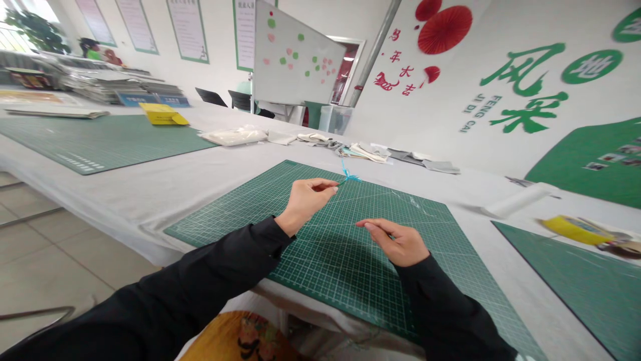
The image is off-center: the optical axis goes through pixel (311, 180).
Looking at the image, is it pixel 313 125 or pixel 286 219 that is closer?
pixel 286 219

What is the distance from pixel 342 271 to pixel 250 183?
1.153 ft

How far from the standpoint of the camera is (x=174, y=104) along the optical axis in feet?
3.739

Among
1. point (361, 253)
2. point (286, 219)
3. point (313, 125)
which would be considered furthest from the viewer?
point (313, 125)

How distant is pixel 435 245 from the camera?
353 mm

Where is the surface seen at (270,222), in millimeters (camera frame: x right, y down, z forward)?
(-60, 81, 225)

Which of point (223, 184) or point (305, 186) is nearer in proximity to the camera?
point (305, 186)

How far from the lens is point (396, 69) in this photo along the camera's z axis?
200.8cm

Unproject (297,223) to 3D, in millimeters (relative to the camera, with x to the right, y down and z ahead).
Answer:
(-21, 85, 226)

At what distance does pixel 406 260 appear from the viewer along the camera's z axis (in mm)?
210

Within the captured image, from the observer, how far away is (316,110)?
6.995 feet

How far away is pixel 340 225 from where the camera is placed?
0.354m

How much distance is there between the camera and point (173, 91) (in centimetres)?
112.5

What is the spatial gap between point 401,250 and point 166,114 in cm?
114.0

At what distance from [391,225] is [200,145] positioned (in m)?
0.741

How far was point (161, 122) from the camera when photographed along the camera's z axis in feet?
2.462

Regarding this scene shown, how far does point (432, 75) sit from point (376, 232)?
2825mm

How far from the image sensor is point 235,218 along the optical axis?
1.068 ft

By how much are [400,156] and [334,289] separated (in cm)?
99.0

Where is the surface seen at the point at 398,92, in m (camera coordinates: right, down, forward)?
(1.243, -1.662, 2.237)

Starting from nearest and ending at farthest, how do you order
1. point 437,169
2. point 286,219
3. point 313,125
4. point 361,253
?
point 286,219, point 361,253, point 437,169, point 313,125

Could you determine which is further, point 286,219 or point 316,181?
point 316,181

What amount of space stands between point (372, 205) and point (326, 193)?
25.6 centimetres
